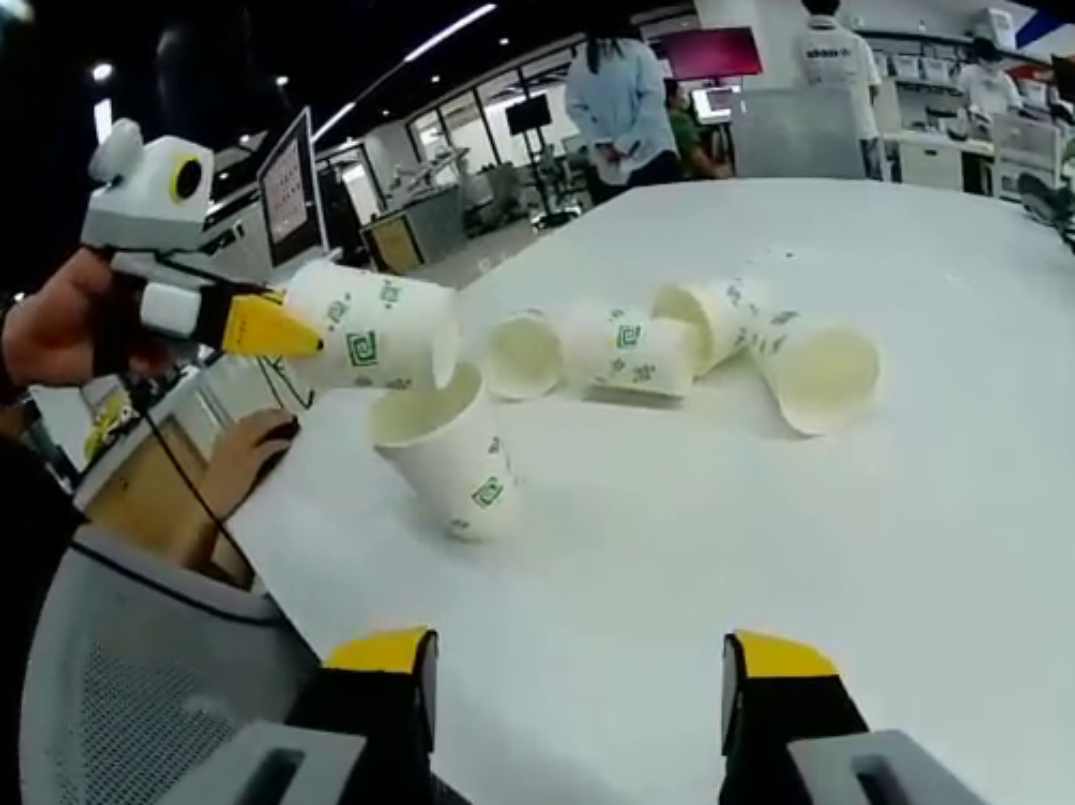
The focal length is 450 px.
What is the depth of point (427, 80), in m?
4.206
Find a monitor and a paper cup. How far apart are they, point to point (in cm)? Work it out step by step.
Monitor: pixel (699, 52), depth ≈ 198.4 cm
Paper cup: pixel (437, 435), depth ≈ 21.1 cm
Offset in the image plane ≈ 234.2 cm
Depth offset = 198.4 − 21.1 = 177.3 cm
Straight-line distance = √(offset in the image plane² + depth offset²) = √(234.2² + 177.3²) = 293.7 cm
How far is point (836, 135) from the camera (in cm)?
107.3
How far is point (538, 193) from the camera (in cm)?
461.2
